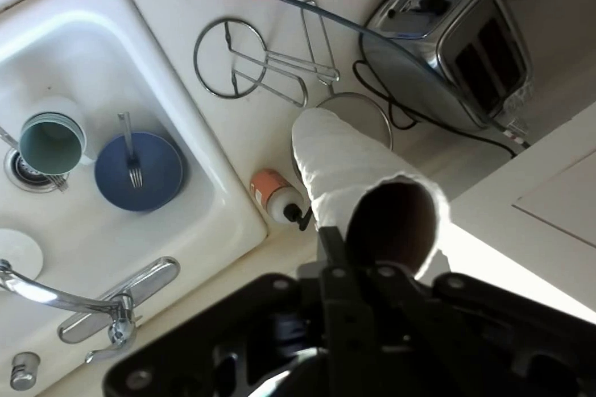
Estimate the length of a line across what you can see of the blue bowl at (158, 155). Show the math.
Actual size ~ 17.1 cm
Edge pixels: (94, 172), (183, 172)
Size in the image = 183 - 94 = 89 px
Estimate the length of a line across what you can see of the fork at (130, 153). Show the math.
Actual size ~ 16.0 cm
Edge pixels: (122, 113), (138, 188)
Size in the image = sqrt((138 - 122)**2 + (188 - 113)**2) = 77 px
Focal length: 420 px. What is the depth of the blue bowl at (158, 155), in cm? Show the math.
Distance = focal length * actual size / size in the image = 420 * 17.1 / 89 = 80.7 cm
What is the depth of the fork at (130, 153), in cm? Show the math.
Distance = focal length * actual size / size in the image = 420 * 16.0 / 77 = 87.3 cm
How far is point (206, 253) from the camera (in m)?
0.840
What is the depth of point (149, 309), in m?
0.845
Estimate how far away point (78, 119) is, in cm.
70.9
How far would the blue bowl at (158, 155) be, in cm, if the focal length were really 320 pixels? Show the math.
Distance = focal length * actual size / size in the image = 320 * 17.1 / 89 = 61.5 cm
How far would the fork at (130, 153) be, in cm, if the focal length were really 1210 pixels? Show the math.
Distance = focal length * actual size / size in the image = 1210 * 16.0 / 77 = 251.4 cm
